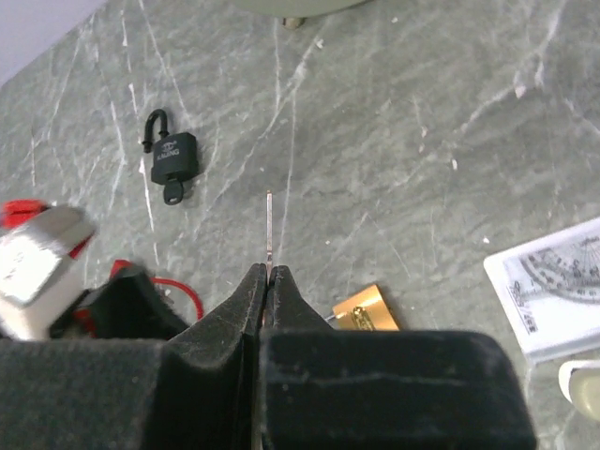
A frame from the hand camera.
**Question:** Less than 8.3 inches between the lens and the brass padlock at (365,310)?
A) Yes
B) No
**Answer:** B

**Question:** What's the camera depth reading for the white protractor card at (596,272)?
A) 7 inches
B) 4 inches
C) 11 inches
**Answer:** C

**Question:** How far is it from the black padlock at (172,159) over to the brass padlock at (365,310)?
A) 6 inches
B) 19 inches
C) 10 inches
D) 3 inches
**Answer:** C

**Question:** Is the spot at (74,386) or is the spot at (211,201) the farther one from the camera?
A) the spot at (74,386)
B) the spot at (211,201)
**Answer:** B

**Question:** Could you figure out which of the thin key at (268,226) and the spot at (26,383) is farther away?
A) the spot at (26,383)
B) the thin key at (268,226)
**Answer:** B

**Question:** the depth at the spot at (521,265)?
A) 8 inches
B) 12 inches
C) 6 inches
**Answer:** B

**Question:** Distance, the thin key at (268,226) to the white protractor card at (596,272)?
A) 15 inches
B) 7 inches
C) 11 inches
**Answer:** C

